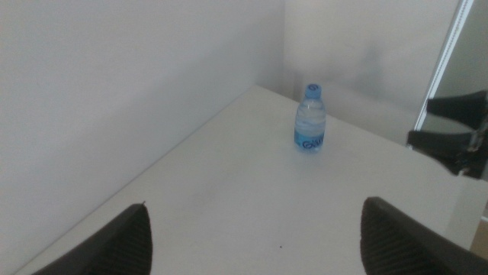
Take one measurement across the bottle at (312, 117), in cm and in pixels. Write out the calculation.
Real size ≈ 5.9 cm
Edges: (296, 116), (325, 119)
Size in the image = √((325 - 296)² + (119 - 116)²) = 29 px
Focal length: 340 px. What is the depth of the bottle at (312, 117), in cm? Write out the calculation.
Distance from the camera = focal length × real size / size in the image = 340 × 5.9 / 29 = 69.2 cm
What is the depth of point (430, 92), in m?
0.806
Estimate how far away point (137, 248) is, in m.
0.104
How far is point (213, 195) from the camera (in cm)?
70.9
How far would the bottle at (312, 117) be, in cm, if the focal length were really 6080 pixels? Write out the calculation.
Distance from the camera = focal length × real size / size in the image = 6080 × 5.9 / 29 = 1237.0 cm
